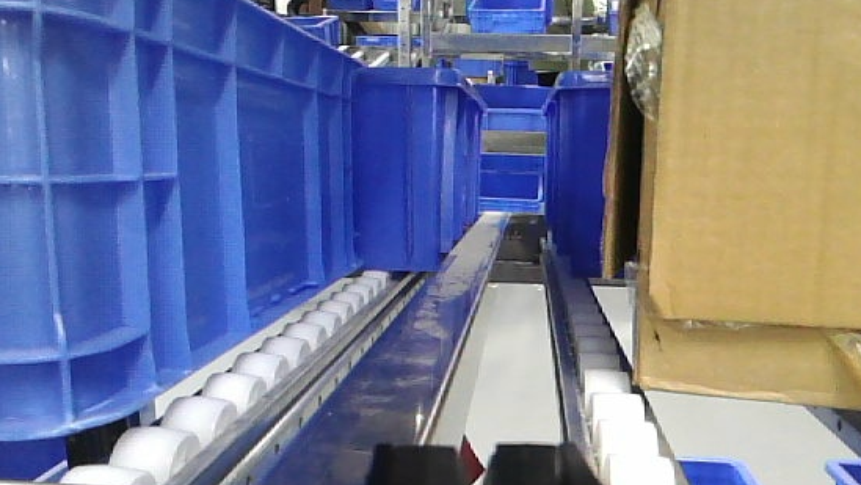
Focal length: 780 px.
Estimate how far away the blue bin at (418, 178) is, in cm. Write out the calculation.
Real span ≈ 16.7 cm
Opposite edges: (418, 69), (418, 270)
Span in the image = 270 - 69 = 201 px
Depth = focal length * real span / span in the image = 780 * 16.7 / 201 = 64.8 cm
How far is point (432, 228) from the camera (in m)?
0.666
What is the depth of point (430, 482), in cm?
9.9
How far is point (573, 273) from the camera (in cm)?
66.5
